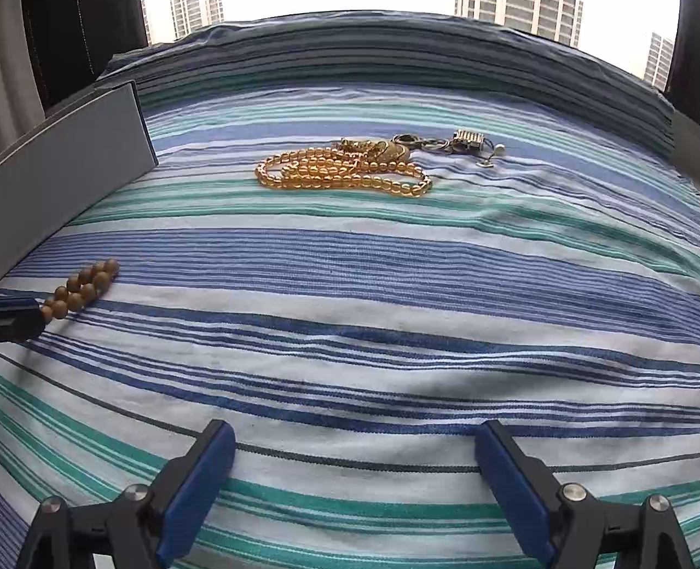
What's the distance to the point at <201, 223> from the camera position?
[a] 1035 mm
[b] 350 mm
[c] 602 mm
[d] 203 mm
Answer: [d] 203 mm
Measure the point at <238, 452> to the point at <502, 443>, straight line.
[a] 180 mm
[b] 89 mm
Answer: [b] 89 mm
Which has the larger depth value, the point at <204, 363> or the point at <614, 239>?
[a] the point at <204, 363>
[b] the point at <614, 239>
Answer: [b] the point at <614, 239>
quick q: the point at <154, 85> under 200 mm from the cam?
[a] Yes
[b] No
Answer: [b] No
